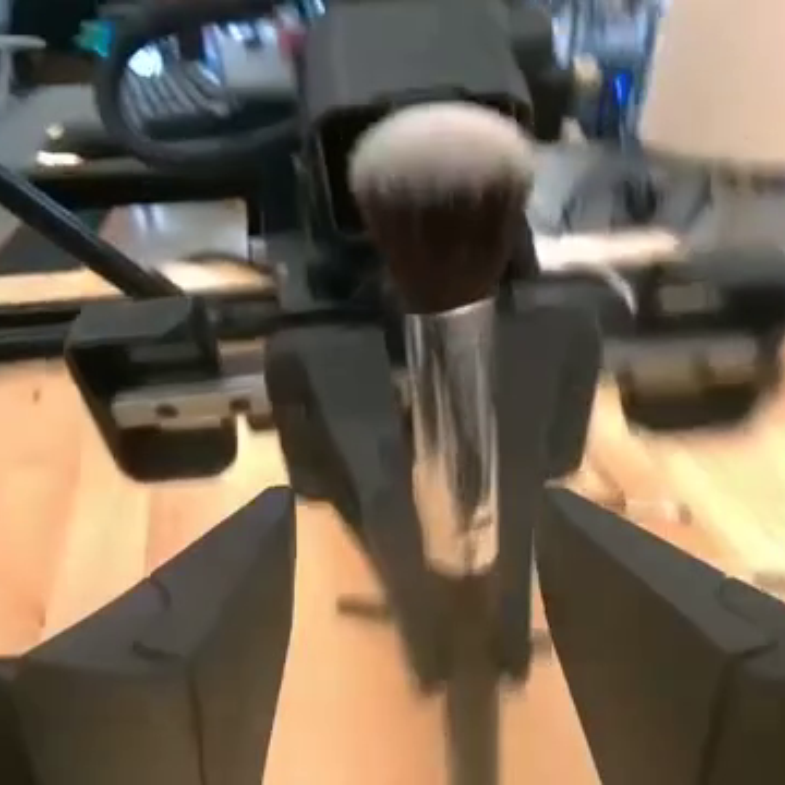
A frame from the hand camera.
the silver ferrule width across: 0.5 in
